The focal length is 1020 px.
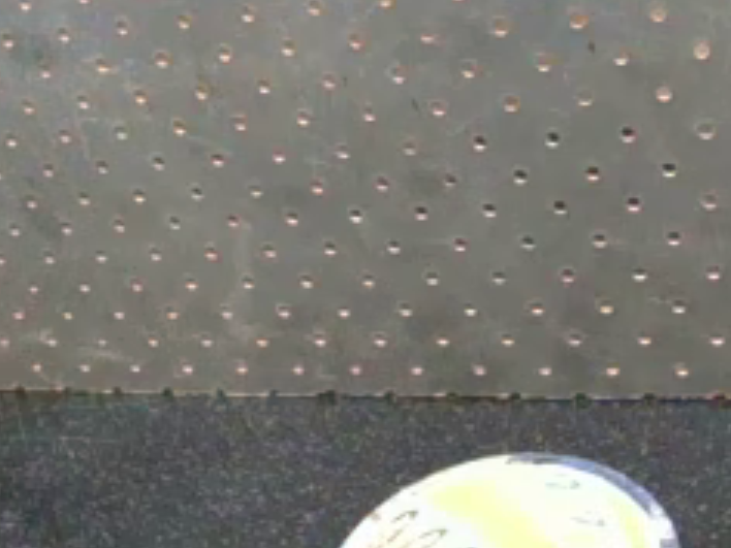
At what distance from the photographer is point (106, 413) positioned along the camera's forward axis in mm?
455

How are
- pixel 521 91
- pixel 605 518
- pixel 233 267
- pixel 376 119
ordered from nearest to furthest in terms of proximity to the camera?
pixel 605 518 → pixel 521 91 → pixel 376 119 → pixel 233 267

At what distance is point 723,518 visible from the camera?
31.2 centimetres

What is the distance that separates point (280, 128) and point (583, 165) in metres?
0.113

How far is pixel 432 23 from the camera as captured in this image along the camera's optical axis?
1.122 ft

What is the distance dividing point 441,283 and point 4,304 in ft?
0.669

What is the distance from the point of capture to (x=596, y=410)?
377 millimetres

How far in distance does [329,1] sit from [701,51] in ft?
0.415

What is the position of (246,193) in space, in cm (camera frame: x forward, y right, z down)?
(39.8, -4.4, -3.1)

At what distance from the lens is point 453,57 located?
13.57 inches

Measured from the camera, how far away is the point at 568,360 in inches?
14.92

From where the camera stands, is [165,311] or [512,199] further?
[165,311]

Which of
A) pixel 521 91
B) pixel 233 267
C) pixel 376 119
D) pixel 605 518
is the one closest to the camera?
pixel 605 518

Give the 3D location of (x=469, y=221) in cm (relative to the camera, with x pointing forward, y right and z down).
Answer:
(36.9, 3.9, -1.9)

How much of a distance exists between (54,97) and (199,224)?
0.074 meters

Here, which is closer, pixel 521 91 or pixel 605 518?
pixel 605 518

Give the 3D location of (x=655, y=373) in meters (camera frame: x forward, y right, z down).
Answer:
(0.367, 0.108, 0.037)

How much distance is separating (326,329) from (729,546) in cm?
17.9

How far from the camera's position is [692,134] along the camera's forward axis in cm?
32.5

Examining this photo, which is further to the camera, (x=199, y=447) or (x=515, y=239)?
(x=199, y=447)

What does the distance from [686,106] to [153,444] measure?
24.9 cm

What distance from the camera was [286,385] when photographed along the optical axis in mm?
431

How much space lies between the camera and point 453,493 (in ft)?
0.927
